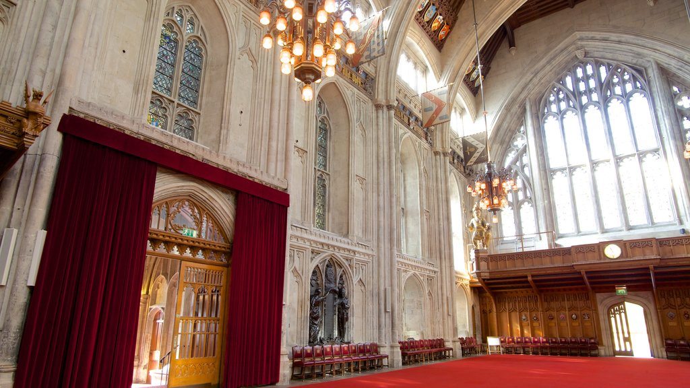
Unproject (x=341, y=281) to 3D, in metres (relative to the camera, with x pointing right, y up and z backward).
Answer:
(-0.08, -2.35, -11.80)

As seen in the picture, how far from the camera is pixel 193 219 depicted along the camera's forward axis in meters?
8.14

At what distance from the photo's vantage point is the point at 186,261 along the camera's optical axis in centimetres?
791

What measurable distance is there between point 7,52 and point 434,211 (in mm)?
14195

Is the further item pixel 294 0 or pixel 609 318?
pixel 609 318

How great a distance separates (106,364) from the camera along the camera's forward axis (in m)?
5.95

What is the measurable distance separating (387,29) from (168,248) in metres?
10.4

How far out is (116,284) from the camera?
247 inches

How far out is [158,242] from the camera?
7.47 m

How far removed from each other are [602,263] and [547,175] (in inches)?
267

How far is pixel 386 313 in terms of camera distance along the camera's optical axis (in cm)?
1251

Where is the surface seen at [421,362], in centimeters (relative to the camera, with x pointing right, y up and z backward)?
(228, -503, -1309)

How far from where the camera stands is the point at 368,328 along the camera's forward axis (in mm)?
12164

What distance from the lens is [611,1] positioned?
20484mm

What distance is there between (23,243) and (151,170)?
6.96ft

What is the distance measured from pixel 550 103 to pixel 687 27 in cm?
594

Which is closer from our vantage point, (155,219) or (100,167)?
(100,167)

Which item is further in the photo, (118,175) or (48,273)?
(118,175)

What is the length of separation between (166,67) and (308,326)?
257 inches

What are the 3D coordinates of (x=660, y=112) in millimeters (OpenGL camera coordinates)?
(13521, 3506, -18812)

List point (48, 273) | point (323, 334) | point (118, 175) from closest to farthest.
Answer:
point (48, 273), point (118, 175), point (323, 334)

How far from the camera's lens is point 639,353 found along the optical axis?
1666 cm

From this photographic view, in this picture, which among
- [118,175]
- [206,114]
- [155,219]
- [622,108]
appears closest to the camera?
[118,175]
